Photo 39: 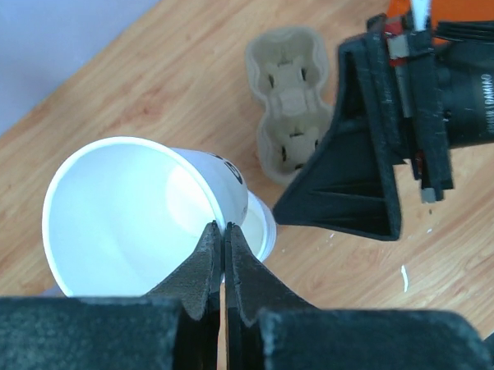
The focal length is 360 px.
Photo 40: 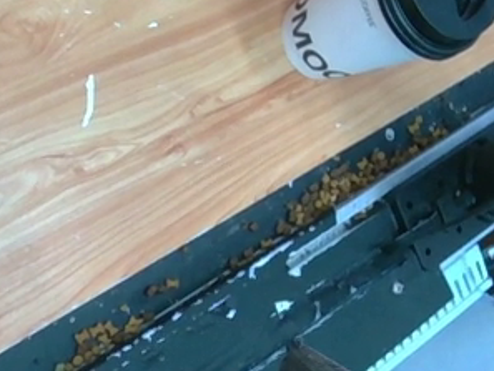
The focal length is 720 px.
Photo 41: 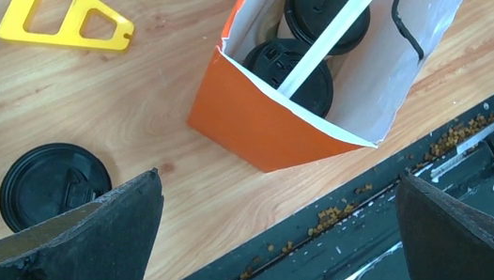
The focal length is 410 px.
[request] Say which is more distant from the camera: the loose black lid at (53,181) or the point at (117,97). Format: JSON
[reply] {"result": "point at (117,97)"}
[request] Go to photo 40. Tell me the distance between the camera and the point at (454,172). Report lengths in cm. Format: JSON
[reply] {"result_cm": 62.5}
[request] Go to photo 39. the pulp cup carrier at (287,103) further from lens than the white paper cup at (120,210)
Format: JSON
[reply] {"result": true}
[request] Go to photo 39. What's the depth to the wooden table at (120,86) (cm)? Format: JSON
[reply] {"result_cm": 59.4}
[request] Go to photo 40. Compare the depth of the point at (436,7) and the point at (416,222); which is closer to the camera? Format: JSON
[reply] {"result": "point at (436,7)"}
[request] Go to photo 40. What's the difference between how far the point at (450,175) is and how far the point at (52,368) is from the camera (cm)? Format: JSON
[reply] {"result_cm": 19.1}
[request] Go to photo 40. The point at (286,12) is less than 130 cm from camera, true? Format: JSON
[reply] {"result": true}
